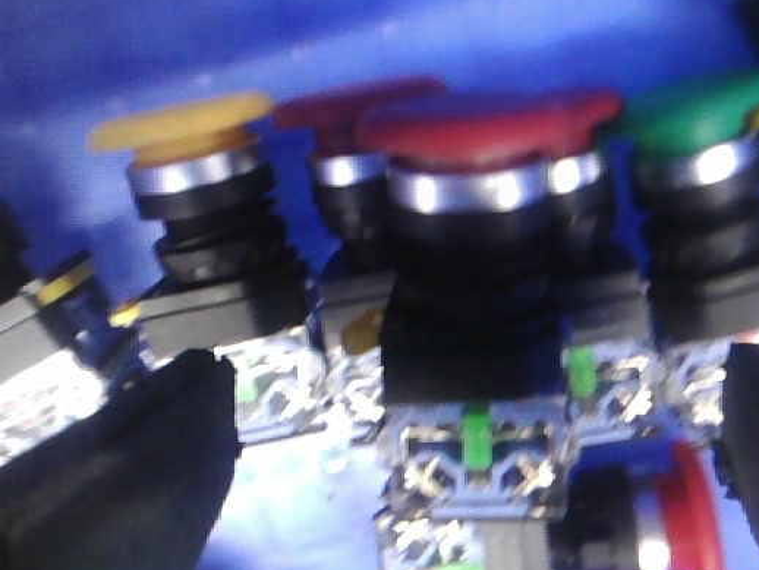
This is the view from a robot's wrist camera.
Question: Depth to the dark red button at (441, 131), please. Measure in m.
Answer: 0.115

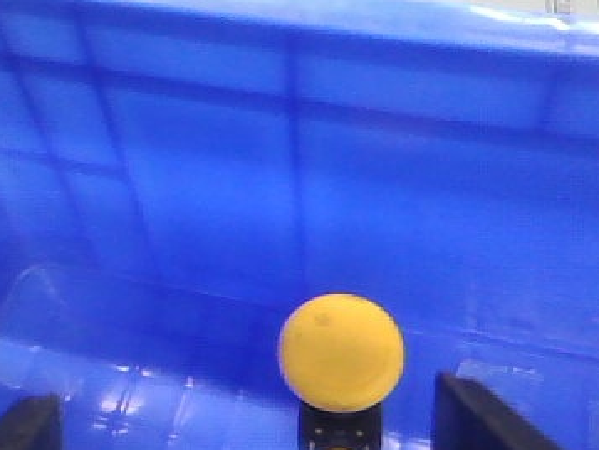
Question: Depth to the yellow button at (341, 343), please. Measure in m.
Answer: 0.254

